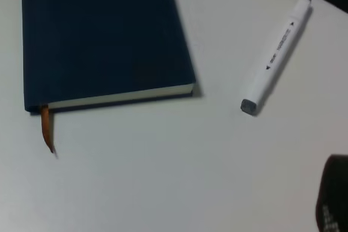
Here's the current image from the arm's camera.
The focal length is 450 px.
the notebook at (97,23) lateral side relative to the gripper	left
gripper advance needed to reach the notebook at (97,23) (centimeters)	33.5
